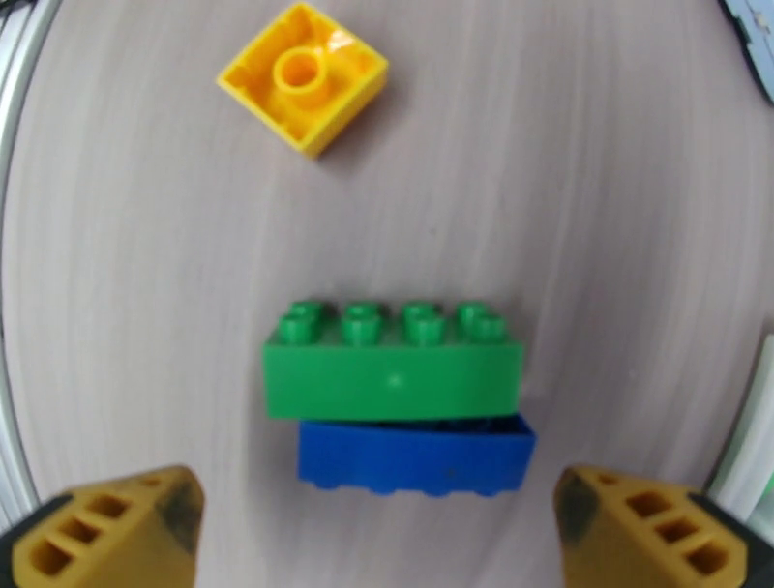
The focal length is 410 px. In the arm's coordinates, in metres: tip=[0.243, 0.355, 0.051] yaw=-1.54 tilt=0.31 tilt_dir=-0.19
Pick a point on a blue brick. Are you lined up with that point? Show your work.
Blue brick: at (416, 456)
Spot straight below the gripper: (390, 476)
Gap right in the picture ≈ 0.007 m
Gap up in the picture ≈ 0.006 m
Picture right, in the arm's axes = (cos(yaw), sin(yaw)) = (cos(-1.54), sin(-1.54)) = (0.031, -1.000)
Picture up, in the arm's axes = (-sin(yaw), cos(yaw)) = (1.000, 0.031)
Move = gap right · picture right + gap up · picture up = 0.007 · (0.031, -1.000) + 0.006 · (1.000, 0.031) = (0.006, -0.007) m
Target = tip + move = (0.243, 0.355) + (0.006, -0.007) = (0.249, 0.348) m
Length of the move = √(0.006² + (-0.007)²) = 0.009 m
Lined up (within 0.02 m)? 0.009 < 0.02, so yes
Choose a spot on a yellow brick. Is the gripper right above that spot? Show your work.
Yellow brick: at (303, 75)
Spot straight below the gripper: (390, 476)
Gap right in the picture ≈ -0.021 m
Gap up in the picture ≈ 0.106 m
Picture right, in the arm's axes = (cos(yaw), sin(yaw)) = (cos(-1.54), sin(-1.54)) = (0.031, -1.000)
Picture up, in the arm's axes = (-sin(yaw), cos(yaw)) = (1.000, 0.031)
Move = gap right · picture right + gap up · picture up = -0.021 · (0.031, -1.000) + 0.106 · (1.000, 0.031) = (0.105, 0.024) m
Target = tip + move = (0.243, 0.355) + (0.105, 0.024) = (0.348, 0.379) m
Length of the move = √(0.105² + 0.024²) = 0.108 m
Lined up (within 0.02 m)? 0.108 ≥ 0.02, so no
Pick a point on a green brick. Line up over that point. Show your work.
Green brick: at (392, 373)
Spot straight below the gripper: (390, 476)
Gap right in the picture ≈ 0.001 m
Gap up in the picture ≈ 0.030 m
Picture right, in the arm's axes = (cos(yaw), sin(yaw)) = (cos(-1.54), sin(-1.54)) = (0.031, -1.000)
Picture up, in the arm's axes = (-sin(yaw), cos(yaw)) = (1.000, 0.031)
Move = gap right · picture right + gap up · picture up = 0.001 · (0.031, -1.000) + 0.030 · (1.000, 0.031) = (0.030, 0.000) m
Target = tip + move = (0.243, 0.355) + (0.030, 0.000) = (0.273, 0.355) m
Length of the move = √(0.030² + 0.000²) = 0.030 m
Already lined up (within 0.02 m)? 0.030 ≥ 0.02, so no
